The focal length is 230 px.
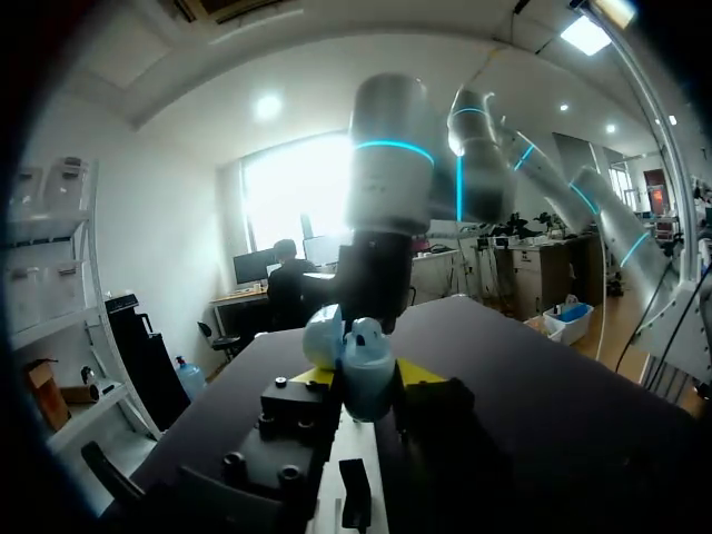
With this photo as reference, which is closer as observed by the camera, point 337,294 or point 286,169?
point 337,294

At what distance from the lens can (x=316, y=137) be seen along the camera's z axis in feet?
8.706

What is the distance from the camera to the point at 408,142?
193 mm

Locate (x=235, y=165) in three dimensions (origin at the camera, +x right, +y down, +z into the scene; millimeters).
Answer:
(-1839, -1499, 2657)

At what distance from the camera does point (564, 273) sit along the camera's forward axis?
1.363 m

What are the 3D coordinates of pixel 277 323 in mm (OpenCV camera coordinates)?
(-704, 402, 1729)

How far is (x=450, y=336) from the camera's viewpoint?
0.450 metres

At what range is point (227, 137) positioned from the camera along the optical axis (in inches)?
80.42

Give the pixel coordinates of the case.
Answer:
(358, 361)

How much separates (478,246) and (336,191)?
181.1 centimetres

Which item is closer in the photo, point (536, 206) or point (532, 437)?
point (532, 437)

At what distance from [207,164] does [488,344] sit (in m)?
3.422

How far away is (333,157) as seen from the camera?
270.8cm

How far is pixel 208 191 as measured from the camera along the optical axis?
7.790ft

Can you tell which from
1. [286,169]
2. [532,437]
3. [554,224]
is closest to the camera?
[532,437]

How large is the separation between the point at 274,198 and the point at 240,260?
913 mm

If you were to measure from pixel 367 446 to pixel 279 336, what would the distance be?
534mm

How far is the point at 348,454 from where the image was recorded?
0.193 m
